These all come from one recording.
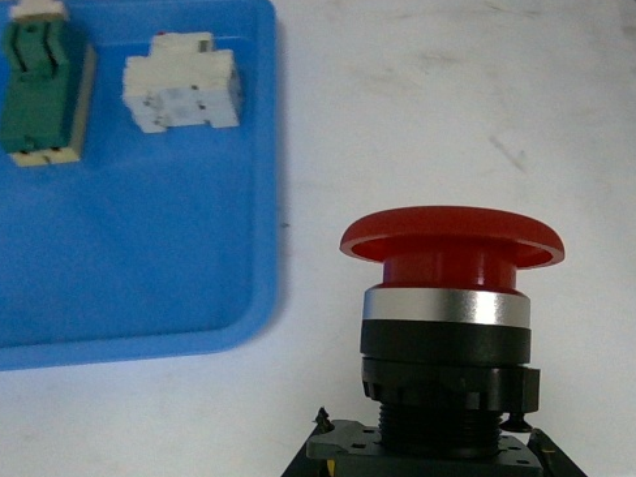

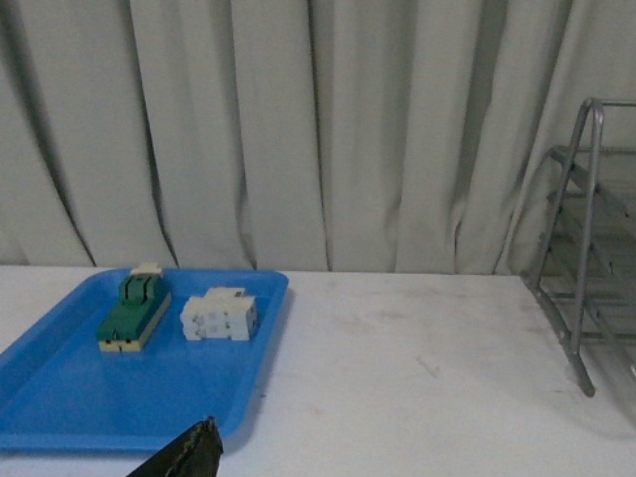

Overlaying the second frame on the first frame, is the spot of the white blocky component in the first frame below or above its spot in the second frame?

above

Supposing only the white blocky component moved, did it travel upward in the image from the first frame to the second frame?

no

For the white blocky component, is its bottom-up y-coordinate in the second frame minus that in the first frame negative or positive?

negative

